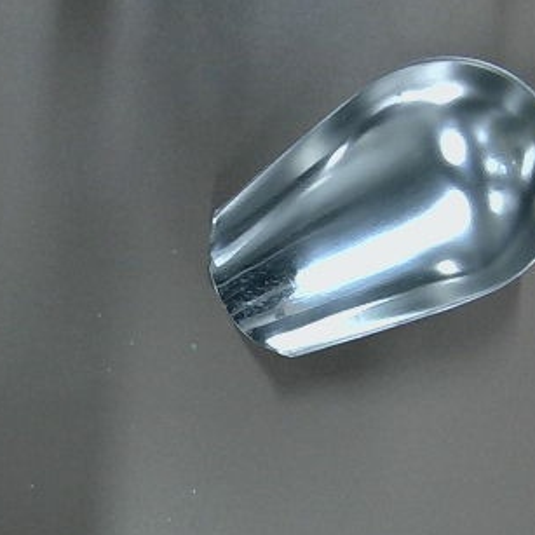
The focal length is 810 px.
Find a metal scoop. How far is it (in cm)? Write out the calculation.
Location: (420, 196)
Opposite edges: (453, 57), (534, 261)
Size in pixels = sqrt((534 - 453)^2 + (261 - 57)^2) = 219 px
Real size: about 8.7 cm
Distance from the camera = focal length * real size / size in pixels = 810 * 8.7 / 219 = 32.2 cm
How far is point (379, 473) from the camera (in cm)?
35.0
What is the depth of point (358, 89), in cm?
36.0
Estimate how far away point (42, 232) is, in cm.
35.5
